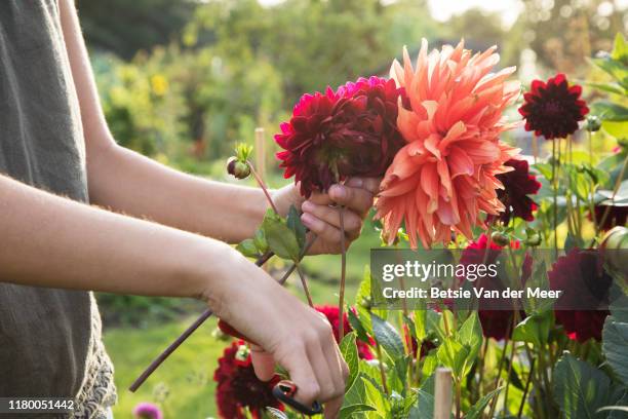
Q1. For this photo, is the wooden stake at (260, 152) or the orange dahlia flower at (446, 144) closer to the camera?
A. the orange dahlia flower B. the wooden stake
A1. A

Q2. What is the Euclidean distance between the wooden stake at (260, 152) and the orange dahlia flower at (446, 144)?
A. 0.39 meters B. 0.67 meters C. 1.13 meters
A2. B

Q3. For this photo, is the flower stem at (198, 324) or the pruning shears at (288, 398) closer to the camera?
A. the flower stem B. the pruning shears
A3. B

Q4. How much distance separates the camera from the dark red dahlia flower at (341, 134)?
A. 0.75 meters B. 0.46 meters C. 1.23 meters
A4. C

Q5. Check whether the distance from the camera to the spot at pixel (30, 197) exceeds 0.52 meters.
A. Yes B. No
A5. A

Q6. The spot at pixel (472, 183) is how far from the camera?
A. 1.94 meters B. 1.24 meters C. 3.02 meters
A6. B

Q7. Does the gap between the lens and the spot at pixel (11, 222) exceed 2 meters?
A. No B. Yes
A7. A

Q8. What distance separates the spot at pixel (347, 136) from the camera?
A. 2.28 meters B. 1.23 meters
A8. B

